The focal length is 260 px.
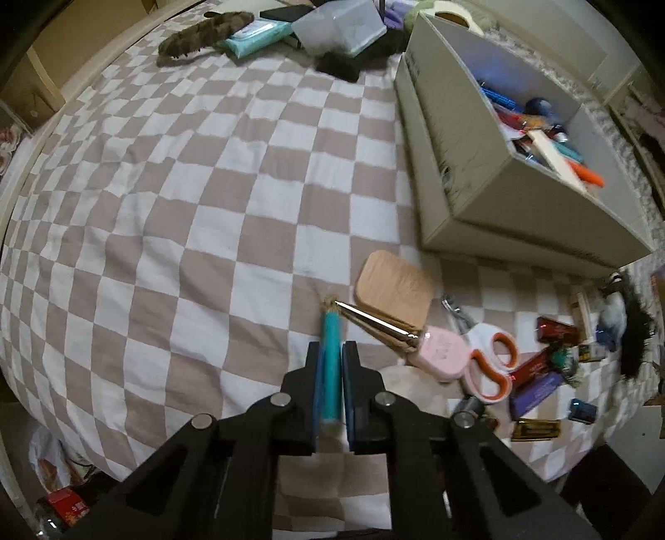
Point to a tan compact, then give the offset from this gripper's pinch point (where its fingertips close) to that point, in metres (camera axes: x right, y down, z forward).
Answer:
(395,293), offset (0.045, -0.029, 0.041)

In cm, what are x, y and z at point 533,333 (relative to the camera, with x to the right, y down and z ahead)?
(19.3, 4.6, 18.2)

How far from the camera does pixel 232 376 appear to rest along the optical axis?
0.142 m

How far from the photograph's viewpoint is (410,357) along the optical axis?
0.162 m

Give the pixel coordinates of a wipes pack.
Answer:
(258, 35)

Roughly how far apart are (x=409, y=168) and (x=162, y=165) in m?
0.227

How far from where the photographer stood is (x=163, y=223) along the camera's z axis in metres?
0.159

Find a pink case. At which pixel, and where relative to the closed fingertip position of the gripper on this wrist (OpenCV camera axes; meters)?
[440,353], offset (0.074, 0.011, 0.025)

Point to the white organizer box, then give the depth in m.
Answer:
(519,175), 0.094 m

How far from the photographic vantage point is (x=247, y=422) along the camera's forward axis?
66 mm

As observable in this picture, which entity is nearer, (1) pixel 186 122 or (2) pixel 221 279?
(2) pixel 221 279

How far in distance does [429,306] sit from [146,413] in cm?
21.7

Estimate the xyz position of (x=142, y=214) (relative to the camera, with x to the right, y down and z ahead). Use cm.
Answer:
(-14.8, -5.6, 15.7)

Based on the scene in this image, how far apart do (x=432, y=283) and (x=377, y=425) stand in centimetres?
13.3

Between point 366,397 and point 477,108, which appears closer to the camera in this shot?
point 366,397

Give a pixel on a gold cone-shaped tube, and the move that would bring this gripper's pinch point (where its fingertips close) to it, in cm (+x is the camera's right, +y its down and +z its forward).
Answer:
(376,326), offset (3.1, -0.7, 3.6)

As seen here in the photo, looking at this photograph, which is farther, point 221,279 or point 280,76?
point 280,76

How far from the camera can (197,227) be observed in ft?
0.541

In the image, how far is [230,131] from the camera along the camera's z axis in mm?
196

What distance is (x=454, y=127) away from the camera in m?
0.134

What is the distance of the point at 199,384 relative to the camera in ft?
0.448

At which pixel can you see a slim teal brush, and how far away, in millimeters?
(332, 361), 112 millimeters

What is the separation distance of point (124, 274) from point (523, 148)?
35.5cm
